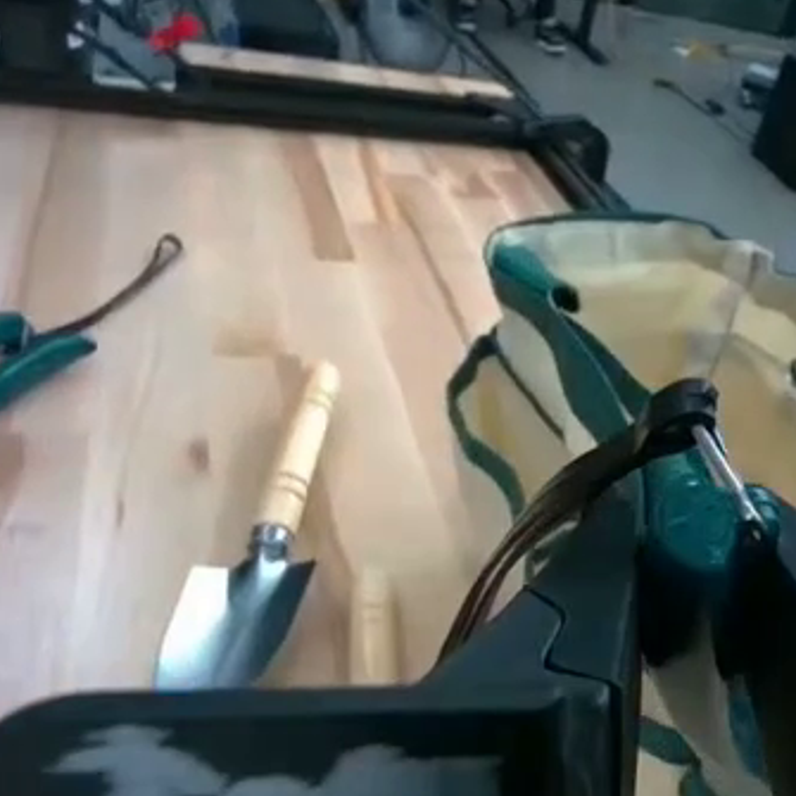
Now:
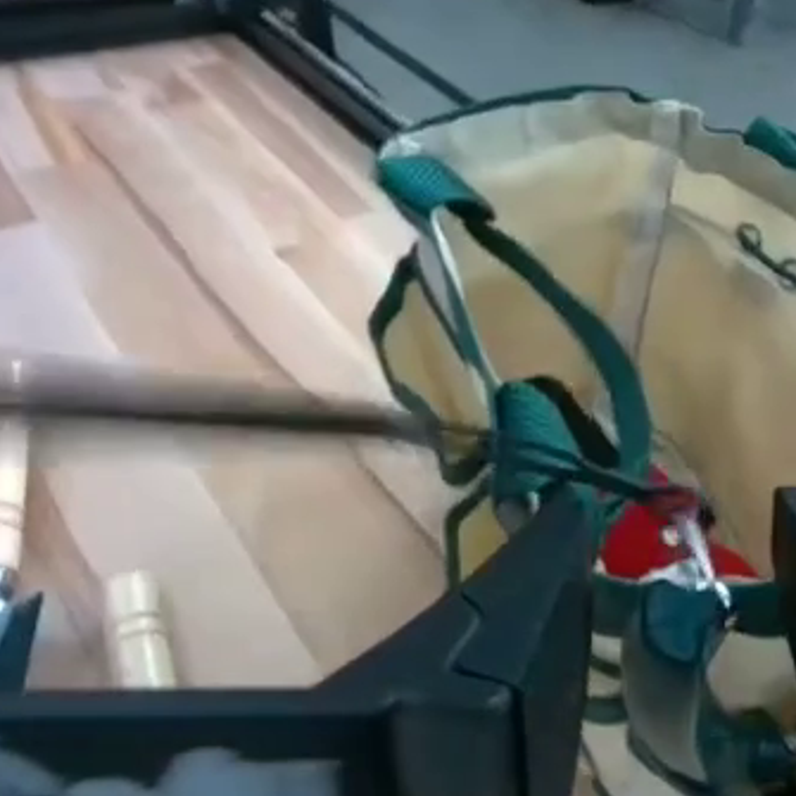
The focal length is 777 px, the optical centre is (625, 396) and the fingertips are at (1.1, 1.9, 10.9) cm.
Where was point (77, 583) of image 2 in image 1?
[334, 564]
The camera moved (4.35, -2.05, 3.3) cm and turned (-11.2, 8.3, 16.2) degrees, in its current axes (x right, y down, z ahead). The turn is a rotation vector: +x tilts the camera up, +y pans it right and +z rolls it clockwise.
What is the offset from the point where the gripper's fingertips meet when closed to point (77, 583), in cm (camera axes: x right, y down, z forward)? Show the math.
Match in image 1: (334, 564)
Lens distortion: small
Without the rotation = (334, 564) rotated by (11.2, -8.3, -16.2) degrees = (252, 509)
Shift in x = 252 − 77 = 175 px
Pixels from centre = 252 − 625 = -373 px
Depth = (focal length × move right − pixels from centre × move ahead) ÷ shift = (777 × 4.35 − (-373) × 3.3) ÷ 175 = (3379.95 − (-1230.9)) ÷ 175 = 4610.85 ÷ 175 = 26.3 cm
Right of the camera ≈ -18.9 cm
Down from the camera ≈ 6.4 cm
Offset = (right, down, depth) − fingertips = (-18.9, 6.4, 26.3) − (1.1, 1.9, 10.9) = (-20.0, 4.5, 15.4) cm
Between the fingers? no
